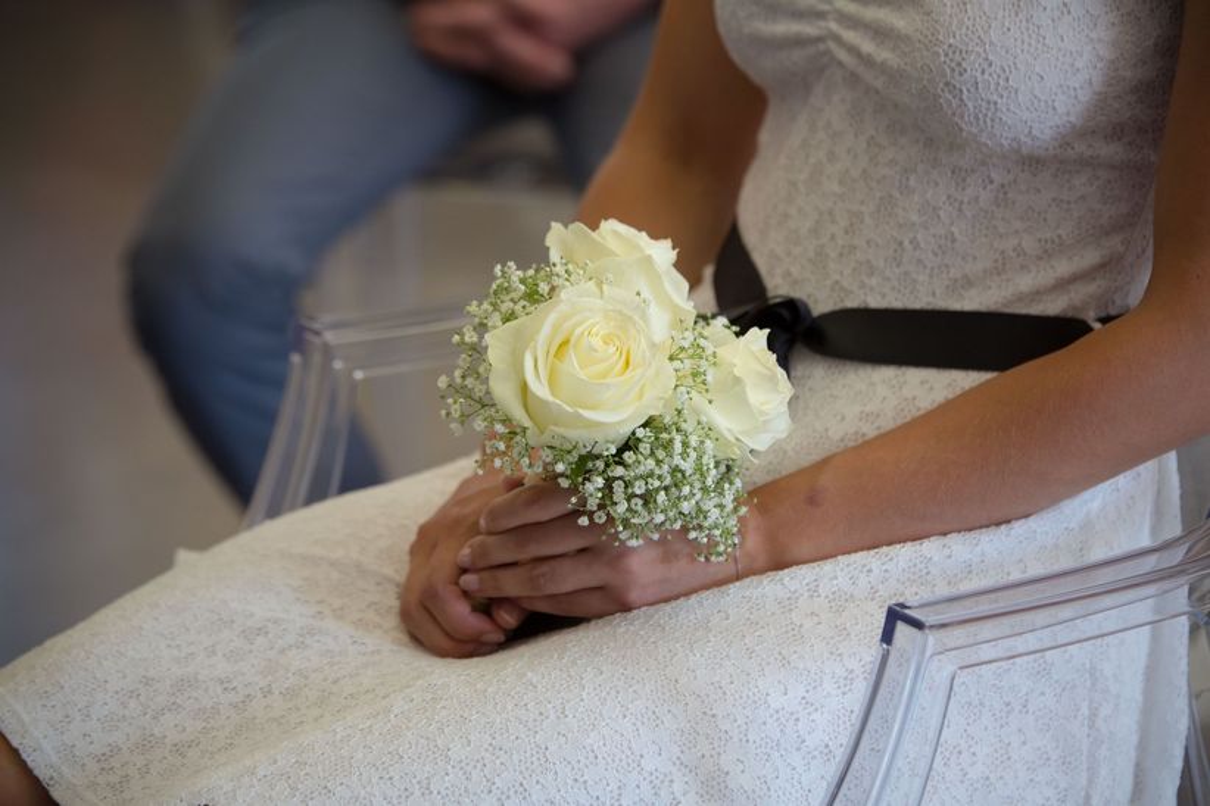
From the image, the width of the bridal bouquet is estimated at 6.6 inches.
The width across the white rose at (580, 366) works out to 3.6 inches.
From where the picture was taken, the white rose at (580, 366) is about 44.3 inches away.
